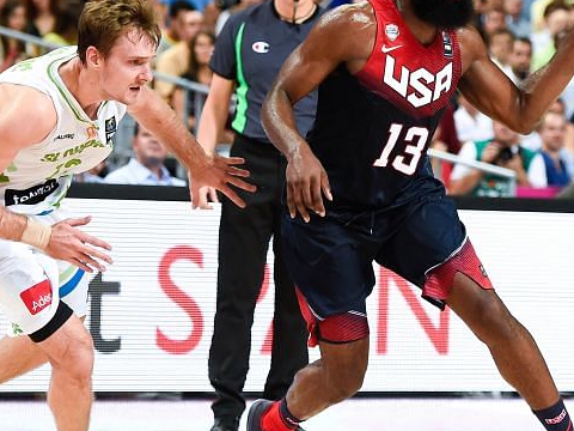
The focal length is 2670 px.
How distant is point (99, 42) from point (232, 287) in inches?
159

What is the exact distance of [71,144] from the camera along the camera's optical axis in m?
9.98

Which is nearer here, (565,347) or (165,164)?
(565,347)

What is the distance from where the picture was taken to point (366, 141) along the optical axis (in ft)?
33.0

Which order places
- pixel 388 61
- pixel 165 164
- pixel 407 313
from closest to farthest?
1. pixel 388 61
2. pixel 407 313
3. pixel 165 164

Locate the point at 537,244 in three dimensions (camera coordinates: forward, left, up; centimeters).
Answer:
(1708, -160, -19)

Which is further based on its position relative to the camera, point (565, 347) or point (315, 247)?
point (565, 347)

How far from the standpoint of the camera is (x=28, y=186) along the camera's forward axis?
10313 mm

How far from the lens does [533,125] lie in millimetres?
10365

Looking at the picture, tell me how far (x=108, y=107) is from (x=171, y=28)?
14.0m

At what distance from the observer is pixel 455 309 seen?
32.9ft

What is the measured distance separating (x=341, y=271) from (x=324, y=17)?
963 mm

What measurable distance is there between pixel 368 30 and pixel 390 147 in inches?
17.8

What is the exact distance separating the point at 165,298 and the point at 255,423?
5.40 meters

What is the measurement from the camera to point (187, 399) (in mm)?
16264

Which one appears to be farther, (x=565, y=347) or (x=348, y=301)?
(x=565, y=347)

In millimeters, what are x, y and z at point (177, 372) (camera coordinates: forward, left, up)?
(15982, 655, -941)

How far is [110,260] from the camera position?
9223 mm

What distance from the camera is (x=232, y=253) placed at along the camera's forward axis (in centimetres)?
1351

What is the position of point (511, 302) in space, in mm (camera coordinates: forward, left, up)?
(16868, -1416, -548)

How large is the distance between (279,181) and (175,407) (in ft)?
9.16

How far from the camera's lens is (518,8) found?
28.3 meters

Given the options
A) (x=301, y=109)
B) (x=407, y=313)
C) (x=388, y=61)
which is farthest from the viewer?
(x=407, y=313)
